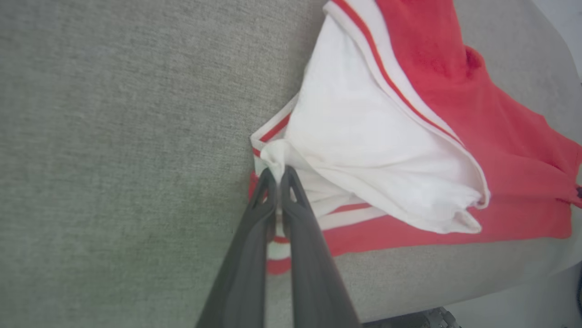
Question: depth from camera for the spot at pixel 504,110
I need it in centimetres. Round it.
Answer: 21 centimetres.

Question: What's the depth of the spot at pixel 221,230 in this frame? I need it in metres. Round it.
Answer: 0.11 metres.

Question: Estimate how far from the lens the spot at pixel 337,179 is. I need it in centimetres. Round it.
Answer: 12 centimetres.

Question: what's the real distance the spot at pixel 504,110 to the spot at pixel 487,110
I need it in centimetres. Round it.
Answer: 3 centimetres.

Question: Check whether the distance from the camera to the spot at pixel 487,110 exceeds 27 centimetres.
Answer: No.

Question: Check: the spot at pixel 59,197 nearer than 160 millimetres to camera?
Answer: Yes.

